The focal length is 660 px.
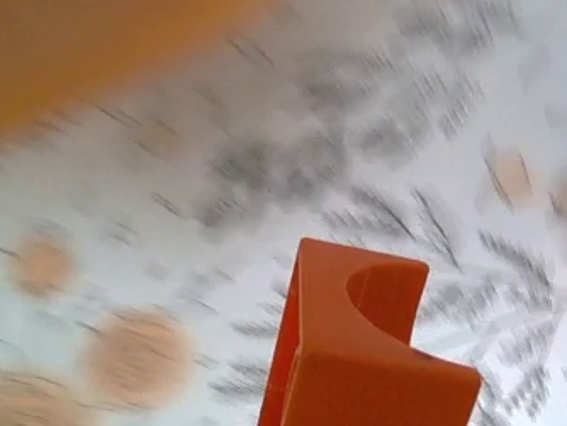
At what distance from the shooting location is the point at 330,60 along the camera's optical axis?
18.1 centimetres

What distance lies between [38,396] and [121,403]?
24 millimetres

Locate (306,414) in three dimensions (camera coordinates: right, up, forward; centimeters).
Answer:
(0.2, -2.0, 6.6)

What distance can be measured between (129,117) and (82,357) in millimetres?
70

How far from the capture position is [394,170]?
0.605 feet

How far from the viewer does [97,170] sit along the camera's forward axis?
18.6 centimetres

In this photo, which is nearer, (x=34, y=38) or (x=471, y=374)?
(x=471, y=374)

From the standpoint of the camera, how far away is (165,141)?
18.5 cm

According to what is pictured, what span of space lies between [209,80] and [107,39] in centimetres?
2.9

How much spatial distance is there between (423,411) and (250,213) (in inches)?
4.93

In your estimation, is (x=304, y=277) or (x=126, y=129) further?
(x=126, y=129)

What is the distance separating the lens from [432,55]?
0.589ft

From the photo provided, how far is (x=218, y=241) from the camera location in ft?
0.618

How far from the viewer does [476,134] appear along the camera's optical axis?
183mm

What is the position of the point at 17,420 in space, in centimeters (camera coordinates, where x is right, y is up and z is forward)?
(-7.7, -6.1, 19.7)

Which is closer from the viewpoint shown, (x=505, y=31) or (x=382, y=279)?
(x=382, y=279)

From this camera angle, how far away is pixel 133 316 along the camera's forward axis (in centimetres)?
19.2

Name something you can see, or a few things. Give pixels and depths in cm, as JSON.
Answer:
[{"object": "orange lego", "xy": [353, 406], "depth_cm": 6.6}]
